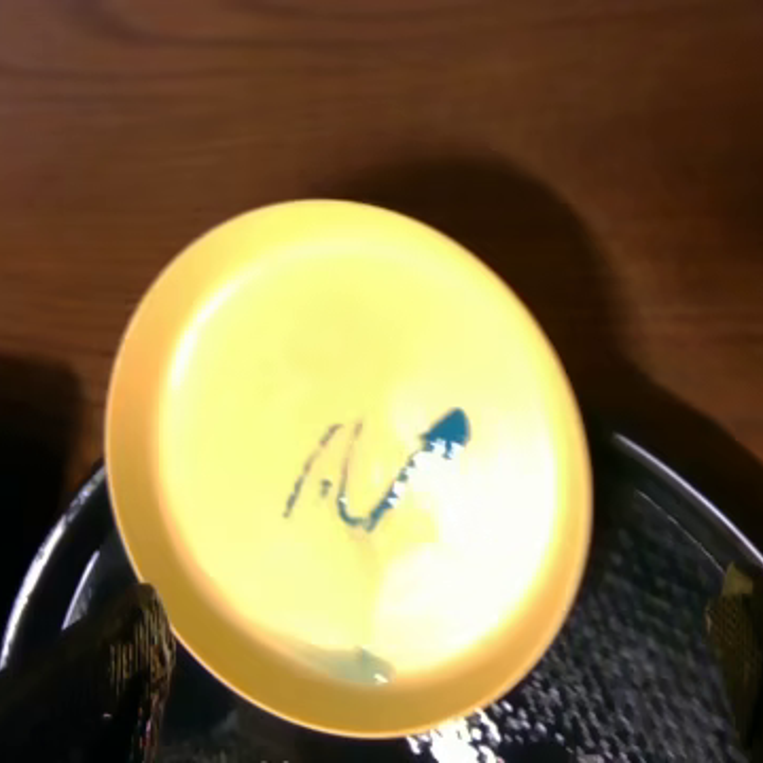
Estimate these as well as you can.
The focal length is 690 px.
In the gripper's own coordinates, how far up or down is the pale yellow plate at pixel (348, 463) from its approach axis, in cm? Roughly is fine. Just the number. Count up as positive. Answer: -6
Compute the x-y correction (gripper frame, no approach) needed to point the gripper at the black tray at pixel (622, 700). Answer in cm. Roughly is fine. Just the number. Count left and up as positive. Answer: (-6, -12)
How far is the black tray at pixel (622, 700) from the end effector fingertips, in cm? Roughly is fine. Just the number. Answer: 16
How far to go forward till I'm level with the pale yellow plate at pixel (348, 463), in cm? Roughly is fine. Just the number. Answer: 14
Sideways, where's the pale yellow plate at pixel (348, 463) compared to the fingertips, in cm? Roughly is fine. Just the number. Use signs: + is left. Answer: 3
